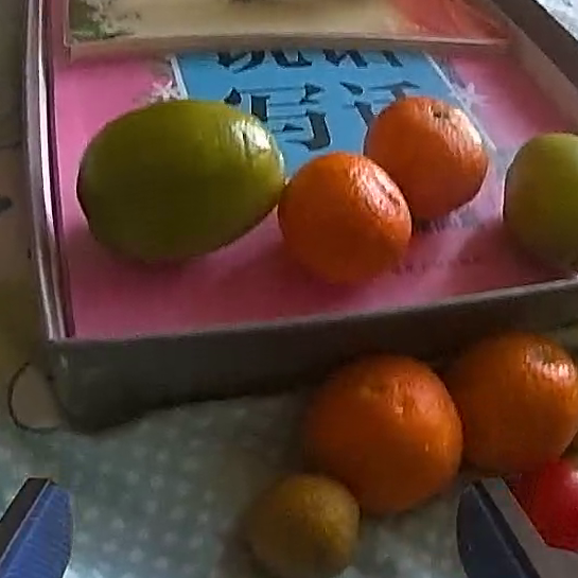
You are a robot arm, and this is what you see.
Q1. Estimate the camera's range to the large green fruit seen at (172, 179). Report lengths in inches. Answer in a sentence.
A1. Along the camera's viewing axis, the large green fruit seen at (172, 179) is 6.2 inches out.

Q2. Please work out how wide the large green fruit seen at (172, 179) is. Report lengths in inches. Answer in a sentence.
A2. The width of the large green fruit seen at (172, 179) is 2.1 inches.

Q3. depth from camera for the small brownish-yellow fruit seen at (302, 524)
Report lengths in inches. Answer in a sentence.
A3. The small brownish-yellow fruit seen at (302, 524) has a depth from the camera of 5.4 inches.

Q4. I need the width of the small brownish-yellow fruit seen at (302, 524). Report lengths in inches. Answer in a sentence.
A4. The small brownish-yellow fruit seen at (302, 524) has a width of 1.0 inches.

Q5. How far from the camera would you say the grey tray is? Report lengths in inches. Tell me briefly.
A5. The scene depth at the grey tray is 5.6 inches.

